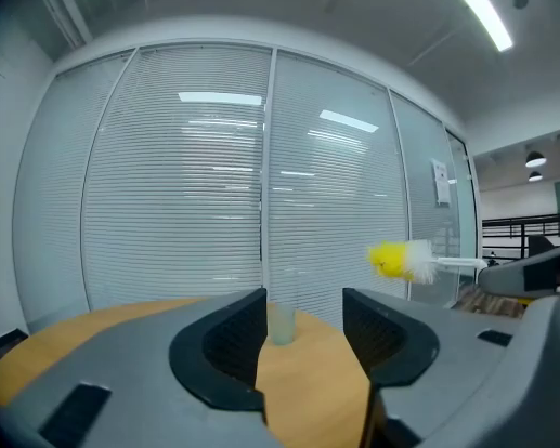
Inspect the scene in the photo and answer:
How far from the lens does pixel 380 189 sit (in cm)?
93.3

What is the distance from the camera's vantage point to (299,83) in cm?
84.3

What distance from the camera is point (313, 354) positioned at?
0.341 m

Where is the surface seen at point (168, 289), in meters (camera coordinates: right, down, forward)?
(-0.540, 0.317, 0.704)

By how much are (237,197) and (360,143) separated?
0.836 metres

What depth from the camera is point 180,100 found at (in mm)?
708

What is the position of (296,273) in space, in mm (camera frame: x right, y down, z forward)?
(80, 255, 825)

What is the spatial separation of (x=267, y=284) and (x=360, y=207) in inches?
26.80

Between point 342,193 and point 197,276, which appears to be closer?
point 197,276

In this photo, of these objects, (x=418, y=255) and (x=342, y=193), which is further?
(x=342, y=193)

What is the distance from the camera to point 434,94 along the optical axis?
118.8cm

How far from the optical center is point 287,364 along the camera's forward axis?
314mm

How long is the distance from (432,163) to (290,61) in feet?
4.969

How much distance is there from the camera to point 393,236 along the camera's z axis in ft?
3.104

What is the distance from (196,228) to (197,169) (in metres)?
0.284

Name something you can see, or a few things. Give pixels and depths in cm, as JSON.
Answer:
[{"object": "cup", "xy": [281, 324], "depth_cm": 37.6}]

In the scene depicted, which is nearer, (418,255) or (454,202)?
(418,255)

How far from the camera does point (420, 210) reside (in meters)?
1.009
